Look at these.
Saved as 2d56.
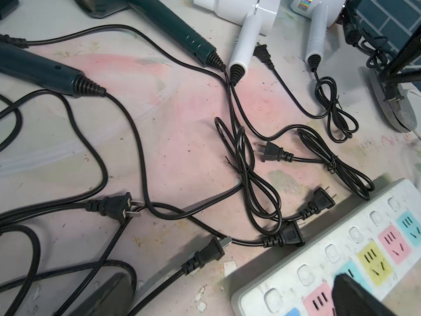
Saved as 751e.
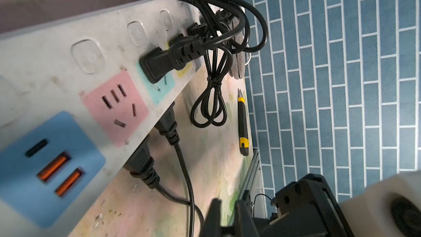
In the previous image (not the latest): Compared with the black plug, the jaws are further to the left in the image.
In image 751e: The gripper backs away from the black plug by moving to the right.
